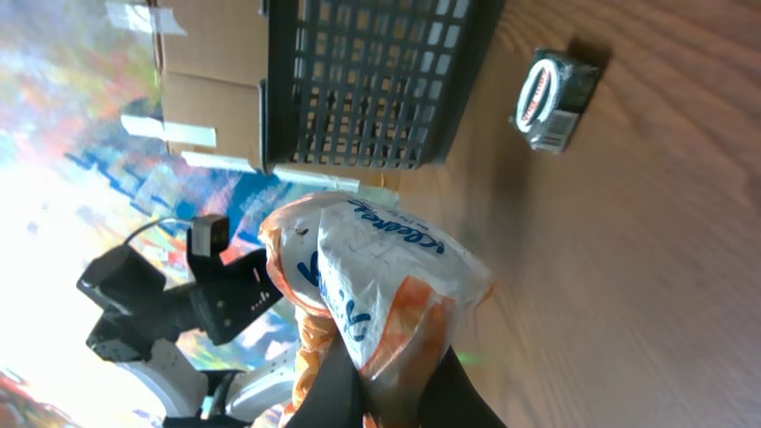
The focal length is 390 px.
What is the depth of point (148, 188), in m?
1.03
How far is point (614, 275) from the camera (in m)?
0.22
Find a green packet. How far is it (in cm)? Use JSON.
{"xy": [561, 81], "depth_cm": 26.1}
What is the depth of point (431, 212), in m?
0.63
